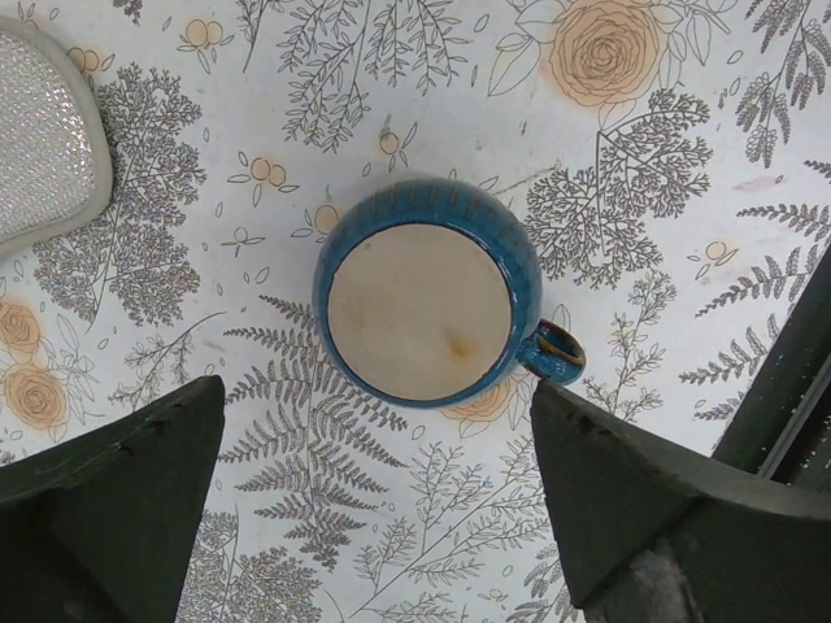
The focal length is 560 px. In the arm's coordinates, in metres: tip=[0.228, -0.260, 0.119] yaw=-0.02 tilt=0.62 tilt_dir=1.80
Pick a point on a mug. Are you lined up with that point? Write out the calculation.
Mug: at (426, 275)
Going straight down, the gripper lands at: (398, 338)
Gap right in the image ≈ 0.010 m
Gap up in the image ≈ 0.023 m
Image right, in the arm's axes = (cos(yaw), sin(yaw)) = (cos(-0.02), sin(-0.02)) = (1.000, -0.020)
Image up, in the arm's axes = (-sin(yaw), cos(yaw)) = (0.020, 1.000)
Move = gap right × image right + gap up × image up = 0.010 × (1.000, -0.020) + 0.023 × (0.020, 1.000) = (0.010, 0.023) m
Goal = tip + move = (0.228, -0.260) + (0.010, 0.023) = (0.238, -0.237) m
Distance to move = √(0.010² + 0.023²) = 0.025 m
Lined up (within 0.02 m)? 0.025 ≥ 0.02, so no
